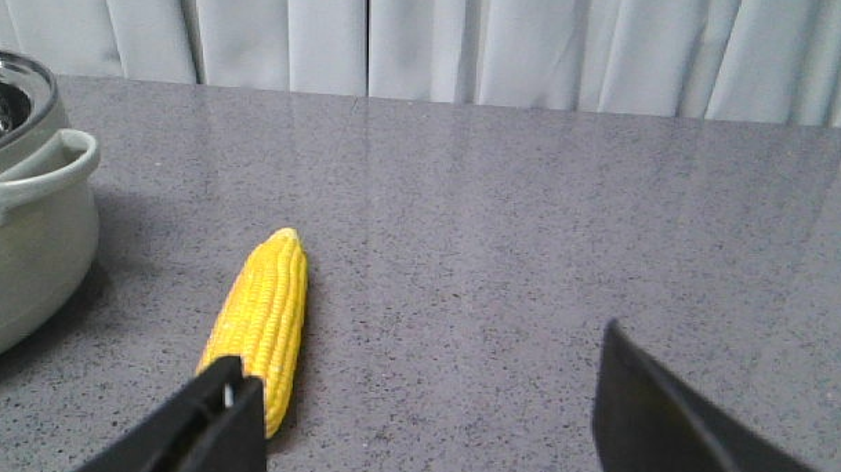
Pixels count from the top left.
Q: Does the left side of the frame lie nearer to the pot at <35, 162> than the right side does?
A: yes
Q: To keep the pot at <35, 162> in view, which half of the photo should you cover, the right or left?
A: right
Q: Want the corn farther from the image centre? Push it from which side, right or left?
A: right
